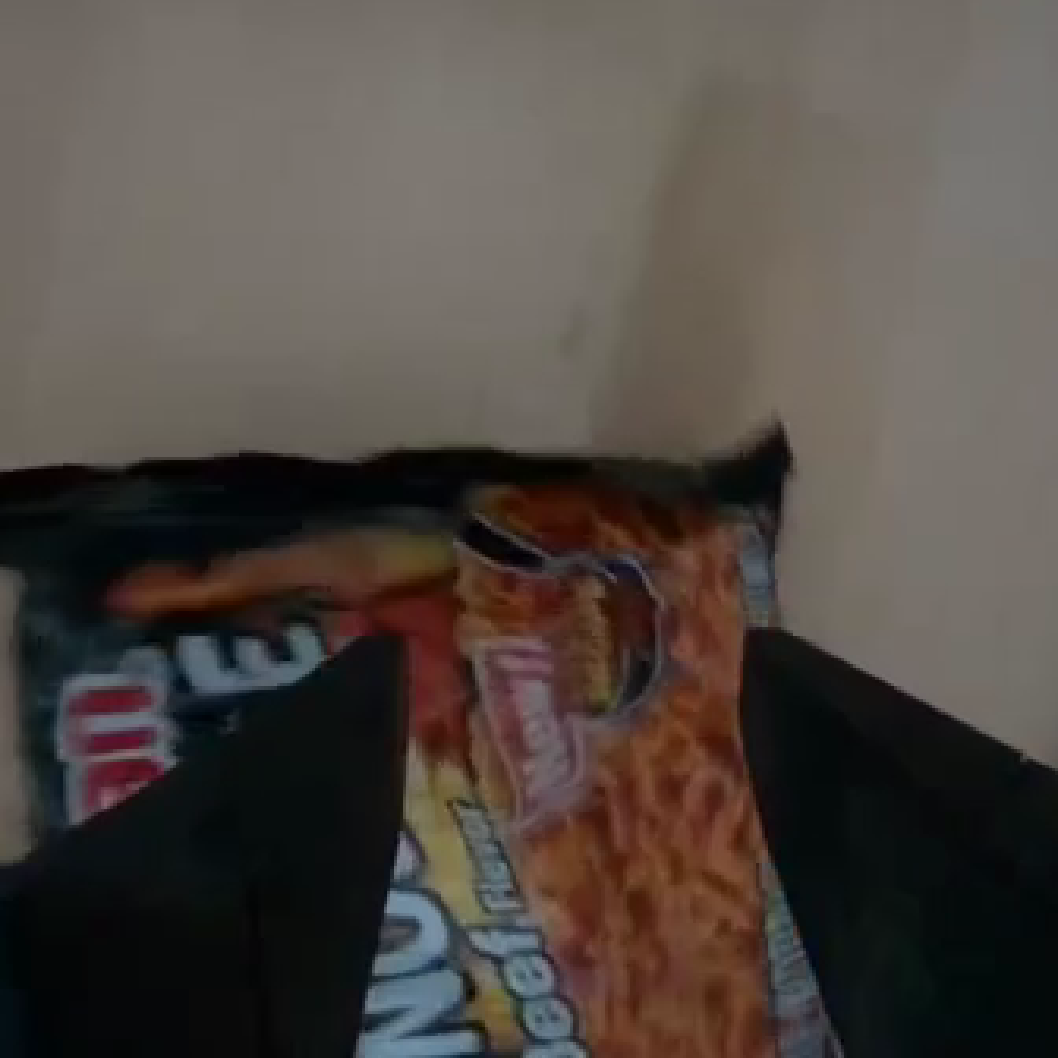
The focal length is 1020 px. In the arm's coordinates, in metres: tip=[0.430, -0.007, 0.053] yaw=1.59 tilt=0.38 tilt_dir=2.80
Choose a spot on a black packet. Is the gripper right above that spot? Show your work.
Black packet: pixel (571, 606)
Spot straight below the gripper: (544, 650)
Error right in the picture ≈ 0.004 m
Error up in the picture ≈ 0.006 m
Picture right, in the arm's axes = (cos(yaw), sin(yaw)) = (cos(1.59), sin(1.59)) = (-0.019, 1.000)
Picture up, in the arm's axes = (-sin(yaw), cos(yaw)) = (-1.000, -0.019)
Move = error right * picture right + error up * picture up = 0.004 * (-0.019, 1.000) + 0.006 * (-1.000, -0.019) = (-0.006, 0.004) m
Goal = tip + move = (0.430, -0.007) + (-0.006, 0.004) = (0.424, -0.003) m
Length of the move = sqrt((-0.006)^2 + 0.004^2) = 0.007 m
Lined up (within 0.02 m)? 0.007 < 0.02, so yes
